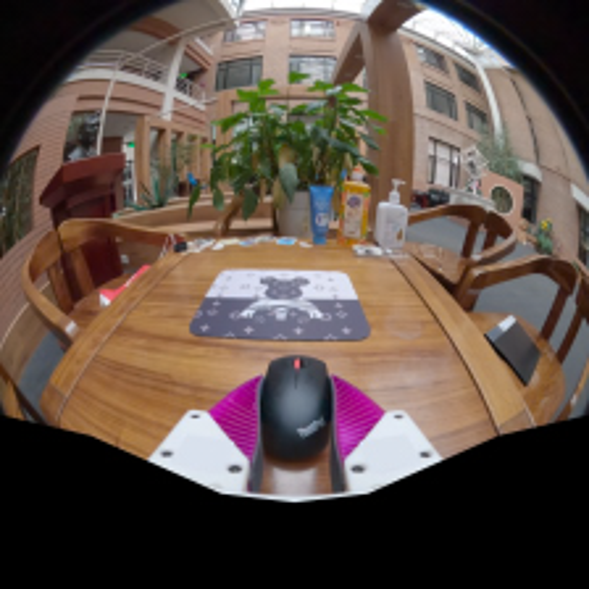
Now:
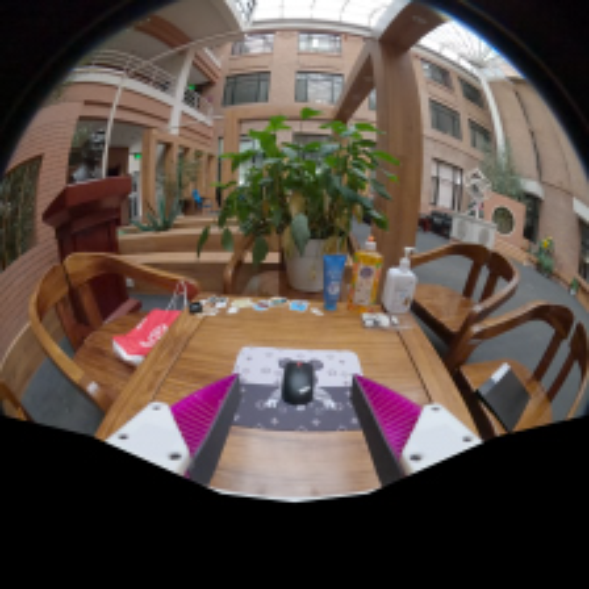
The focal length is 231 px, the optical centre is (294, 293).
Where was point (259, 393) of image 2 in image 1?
[234, 305]
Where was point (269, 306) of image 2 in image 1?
[256, 243]
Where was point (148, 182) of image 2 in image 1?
[142, 166]
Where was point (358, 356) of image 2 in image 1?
[349, 276]
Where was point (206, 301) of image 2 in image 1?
[192, 242]
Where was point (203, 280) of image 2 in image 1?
hidden
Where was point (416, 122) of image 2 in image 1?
[406, 91]
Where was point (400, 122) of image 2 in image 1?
[390, 91]
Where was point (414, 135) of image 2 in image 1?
[404, 103]
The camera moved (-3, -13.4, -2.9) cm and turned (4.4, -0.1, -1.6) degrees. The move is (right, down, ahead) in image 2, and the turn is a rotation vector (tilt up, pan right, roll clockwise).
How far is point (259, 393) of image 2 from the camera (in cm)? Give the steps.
Match in image 1: (234, 305)
Lens distortion: too large to triangulate
Depth by eye ≈ 37.9 cm
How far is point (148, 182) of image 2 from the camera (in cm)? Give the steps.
Match in image 1: (142, 166)
Lens distortion: too large to triangulate
Depth by eye ≈ 417.0 cm
